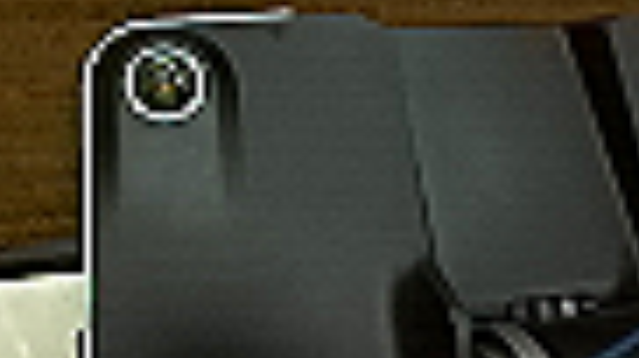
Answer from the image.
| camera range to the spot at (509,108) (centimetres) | 52.8 |
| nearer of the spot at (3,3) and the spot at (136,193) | spot at (136,193) |
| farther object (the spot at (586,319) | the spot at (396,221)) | spot at (396,221) |
